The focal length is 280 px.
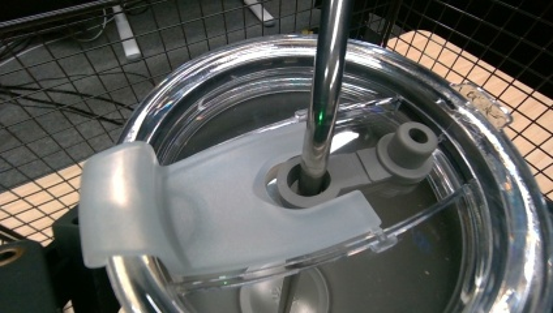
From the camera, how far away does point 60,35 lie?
148.2 cm

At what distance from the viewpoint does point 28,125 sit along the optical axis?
1.16 metres

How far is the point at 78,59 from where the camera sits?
4.637 feet

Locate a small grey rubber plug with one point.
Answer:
(411,148)

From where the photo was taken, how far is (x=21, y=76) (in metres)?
1.31

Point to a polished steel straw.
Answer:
(326, 91)

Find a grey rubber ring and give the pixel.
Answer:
(291, 192)
